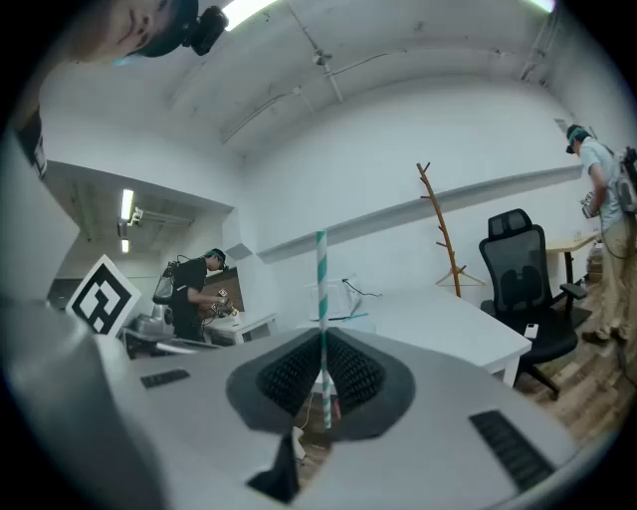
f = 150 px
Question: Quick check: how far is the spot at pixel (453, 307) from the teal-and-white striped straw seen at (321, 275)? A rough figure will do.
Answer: 82 centimeters

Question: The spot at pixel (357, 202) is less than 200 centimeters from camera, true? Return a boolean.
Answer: True

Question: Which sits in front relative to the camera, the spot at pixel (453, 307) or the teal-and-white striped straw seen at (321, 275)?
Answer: The teal-and-white striped straw seen at (321, 275)

